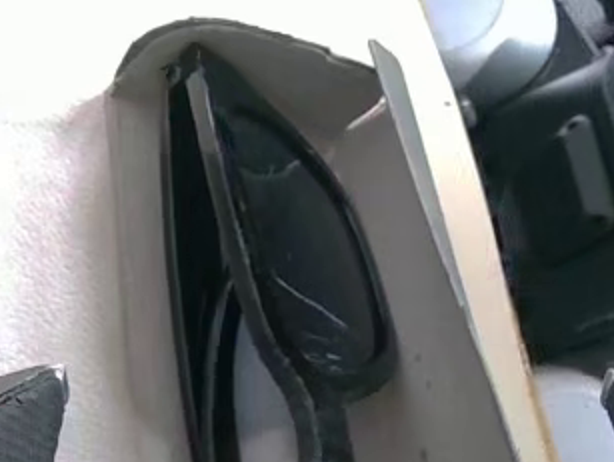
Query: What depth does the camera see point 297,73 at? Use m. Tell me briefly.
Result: In this image, the depth of point 297,73 is roughly 0.145 m.
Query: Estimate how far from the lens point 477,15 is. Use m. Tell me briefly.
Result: From where the picture was taken, point 477,15 is about 0.406 m away.
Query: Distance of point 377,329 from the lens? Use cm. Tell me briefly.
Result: From where the picture was taken, point 377,329 is about 13.8 cm away.
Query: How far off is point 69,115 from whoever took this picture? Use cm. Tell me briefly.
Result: Looking through the camera, point 69,115 is about 14.9 cm away.
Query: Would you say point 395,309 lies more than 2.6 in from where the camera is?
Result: Yes
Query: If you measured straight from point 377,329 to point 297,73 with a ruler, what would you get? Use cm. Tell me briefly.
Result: Between point 377,329 and point 297,73, the distance is 4.8 cm.
